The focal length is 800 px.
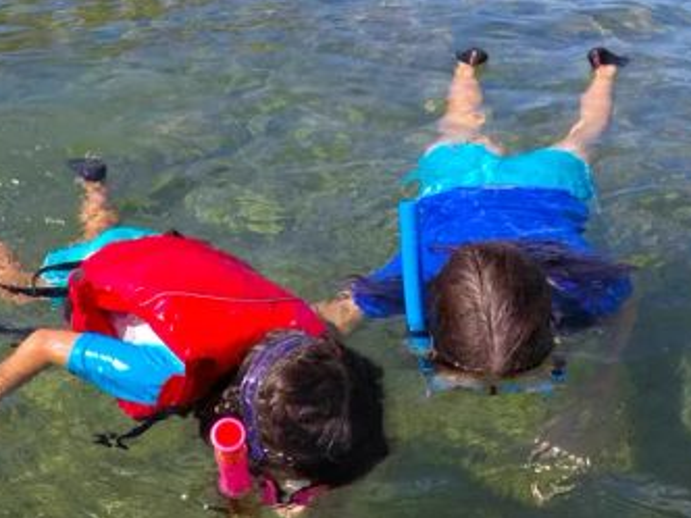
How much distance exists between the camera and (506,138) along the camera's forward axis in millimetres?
7009

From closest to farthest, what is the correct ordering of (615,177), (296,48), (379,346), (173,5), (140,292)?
(140,292)
(379,346)
(615,177)
(296,48)
(173,5)

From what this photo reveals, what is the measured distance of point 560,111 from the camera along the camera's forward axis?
7472 millimetres

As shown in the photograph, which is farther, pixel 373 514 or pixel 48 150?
pixel 48 150

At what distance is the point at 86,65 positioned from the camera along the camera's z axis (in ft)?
31.0

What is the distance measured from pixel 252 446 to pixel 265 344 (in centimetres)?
34

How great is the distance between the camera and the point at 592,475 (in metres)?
3.37

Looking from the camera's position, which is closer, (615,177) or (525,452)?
(525,452)

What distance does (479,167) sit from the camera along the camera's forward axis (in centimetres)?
470

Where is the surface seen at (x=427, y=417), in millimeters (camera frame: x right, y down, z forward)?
(395, 733, 3797)

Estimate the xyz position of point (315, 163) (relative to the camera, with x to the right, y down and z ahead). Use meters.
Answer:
(-0.23, -0.78, 6.49)

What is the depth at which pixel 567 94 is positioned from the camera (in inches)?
312

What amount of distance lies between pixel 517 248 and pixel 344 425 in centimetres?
100

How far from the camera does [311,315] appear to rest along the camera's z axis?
10.7 feet

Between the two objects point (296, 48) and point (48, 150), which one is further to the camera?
point (296, 48)

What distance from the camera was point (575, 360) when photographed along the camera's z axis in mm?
3782

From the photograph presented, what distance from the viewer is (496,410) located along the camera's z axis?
12.4 ft

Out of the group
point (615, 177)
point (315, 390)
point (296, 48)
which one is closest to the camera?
point (315, 390)

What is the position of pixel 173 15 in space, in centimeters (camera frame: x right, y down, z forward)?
(-258, -372, 1224)

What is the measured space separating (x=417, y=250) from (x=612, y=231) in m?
2.30

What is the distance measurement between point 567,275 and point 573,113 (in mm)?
4492

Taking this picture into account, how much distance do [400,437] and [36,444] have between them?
1598 millimetres

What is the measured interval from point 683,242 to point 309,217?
2.55 m
